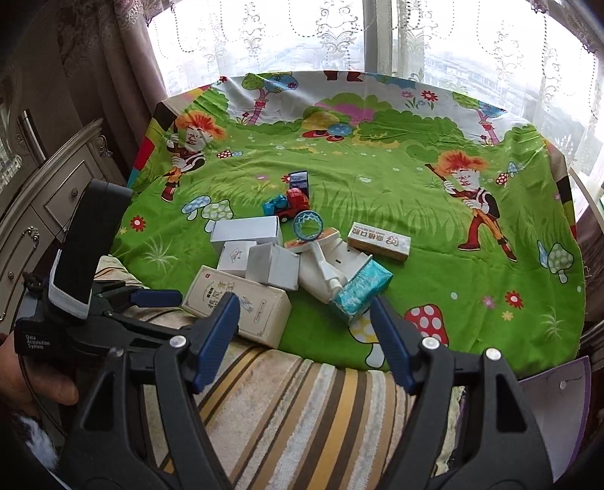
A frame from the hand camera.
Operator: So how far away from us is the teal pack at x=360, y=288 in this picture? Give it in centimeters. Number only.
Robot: 22.8
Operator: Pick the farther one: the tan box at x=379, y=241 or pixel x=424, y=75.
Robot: pixel x=424, y=75
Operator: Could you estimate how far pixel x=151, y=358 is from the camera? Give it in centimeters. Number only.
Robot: 6.3
